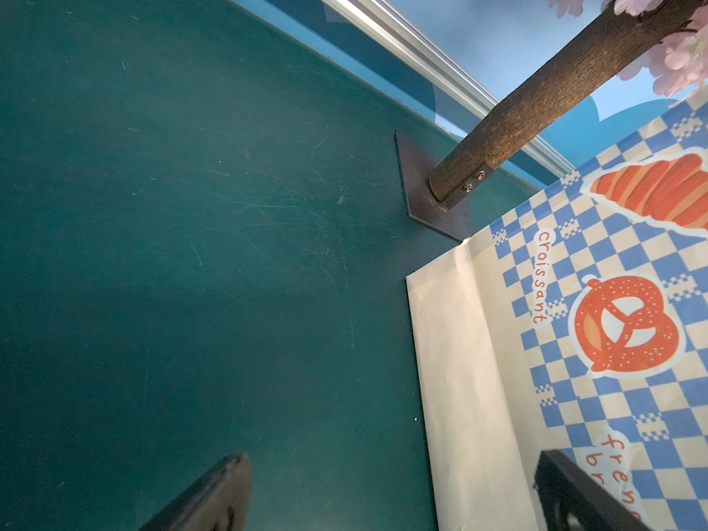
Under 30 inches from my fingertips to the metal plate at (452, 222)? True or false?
True.
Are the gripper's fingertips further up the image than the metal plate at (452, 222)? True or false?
False.
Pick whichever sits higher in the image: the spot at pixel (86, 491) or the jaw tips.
The jaw tips.
